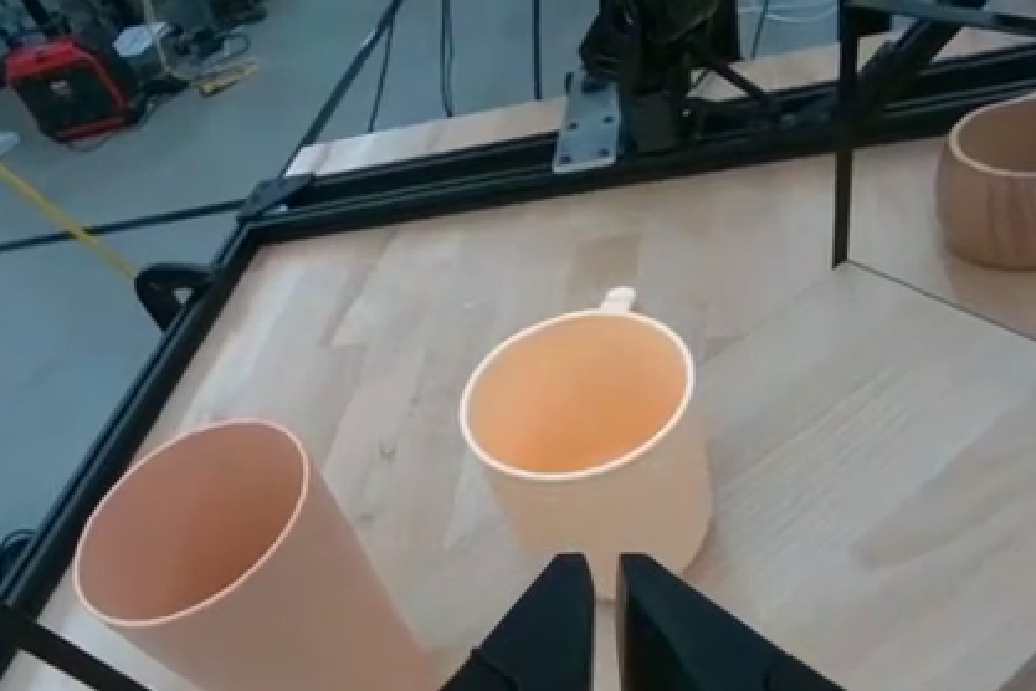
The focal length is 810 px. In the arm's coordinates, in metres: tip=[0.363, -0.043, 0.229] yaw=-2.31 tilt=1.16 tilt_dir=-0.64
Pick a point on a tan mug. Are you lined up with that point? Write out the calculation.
Tan mug: at (577, 408)
Going straight down, the gripper lands: below the image
Gap right in the image ~ -0.021 m
Gap up in the image ~ 0.189 m
Image right, in the arm's axes = (cos(yaw), sin(yaw)) = (cos(-2.31), sin(-2.31)) = (-0.674, -0.739)
Image up, in the arm's axes = (-sin(yaw), cos(yaw)) = (0.739, -0.674)
Move = gap right * image right + gap up * image up = -0.021 * (-0.674, -0.739) + 0.189 * (0.739, -0.674) = (0.154, -0.112) m
Goal = tip + move = (0.363, -0.043) + (0.154, -0.112) = (0.517, -0.155) m
Distance to move = sqrt(0.154**2 + (-0.112)**2) = 0.190 m
Lined up (within 0.02 m)? 0.190 >= 0.02, so no
